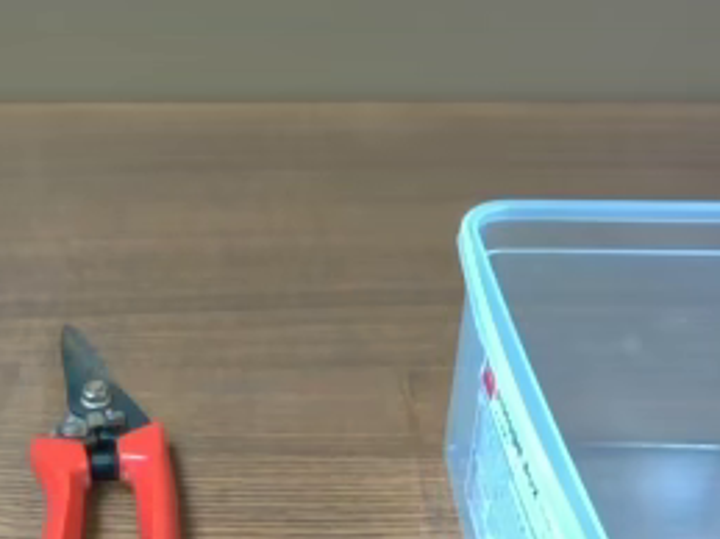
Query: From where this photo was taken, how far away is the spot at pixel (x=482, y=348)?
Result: 26.4 cm
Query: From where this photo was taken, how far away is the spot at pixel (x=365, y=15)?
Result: 61.0 cm
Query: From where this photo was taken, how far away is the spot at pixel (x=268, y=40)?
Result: 60.9 cm
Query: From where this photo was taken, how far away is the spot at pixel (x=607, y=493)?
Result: 34.5 cm
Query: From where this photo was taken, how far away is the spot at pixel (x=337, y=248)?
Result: 47.3 cm
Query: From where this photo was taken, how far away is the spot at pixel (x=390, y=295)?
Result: 44.0 cm
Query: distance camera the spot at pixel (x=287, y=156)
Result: 55.5 cm
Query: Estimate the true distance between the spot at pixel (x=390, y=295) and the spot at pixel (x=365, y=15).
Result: 24.5 cm
